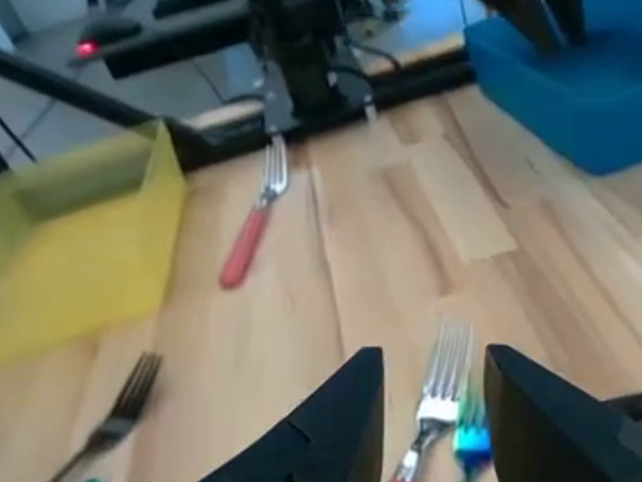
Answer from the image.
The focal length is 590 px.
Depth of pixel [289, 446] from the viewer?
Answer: ~0.067 meters
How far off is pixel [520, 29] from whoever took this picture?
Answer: ~0.378 meters
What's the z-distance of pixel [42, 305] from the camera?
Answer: ~0.462 meters
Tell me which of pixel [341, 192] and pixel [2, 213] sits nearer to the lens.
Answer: Pixel [341, 192]
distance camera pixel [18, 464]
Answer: ~0.384 meters
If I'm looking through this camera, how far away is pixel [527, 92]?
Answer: ~0.493 meters
